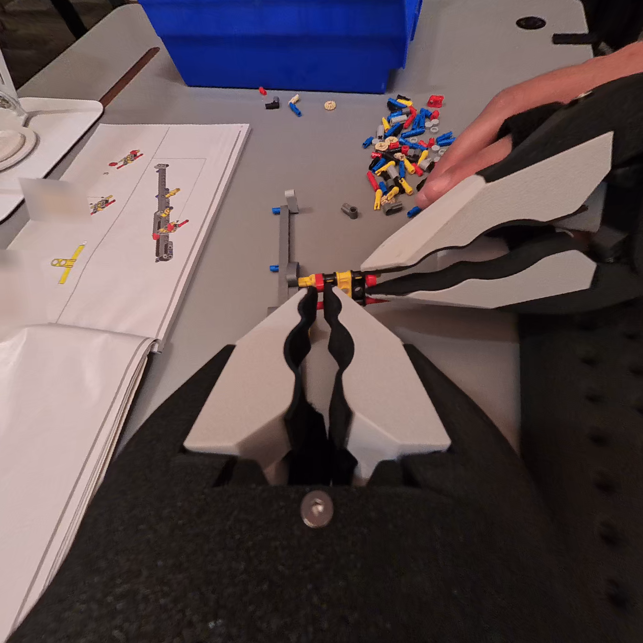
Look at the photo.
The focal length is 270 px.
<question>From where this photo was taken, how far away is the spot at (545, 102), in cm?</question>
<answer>12</answer>
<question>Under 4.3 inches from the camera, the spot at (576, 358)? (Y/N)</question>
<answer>N</answer>
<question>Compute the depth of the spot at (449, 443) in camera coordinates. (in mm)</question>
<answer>65</answer>
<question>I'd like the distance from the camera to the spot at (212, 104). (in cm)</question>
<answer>34</answer>
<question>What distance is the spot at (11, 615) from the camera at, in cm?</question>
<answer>14</answer>
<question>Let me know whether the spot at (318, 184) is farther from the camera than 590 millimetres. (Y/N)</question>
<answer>N</answer>
